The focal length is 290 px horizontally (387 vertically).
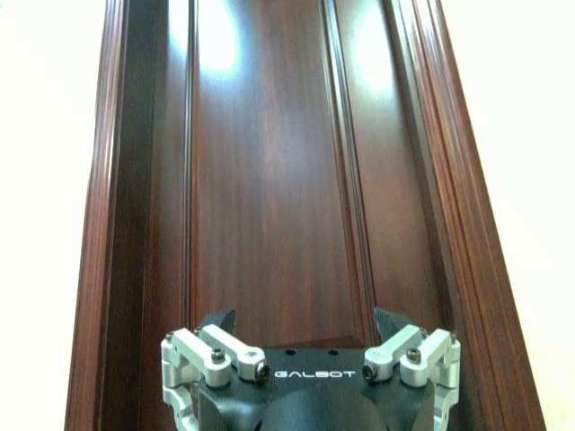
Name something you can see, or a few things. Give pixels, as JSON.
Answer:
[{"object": "door panel", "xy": [269, 180]}]

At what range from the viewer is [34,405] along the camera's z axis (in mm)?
331
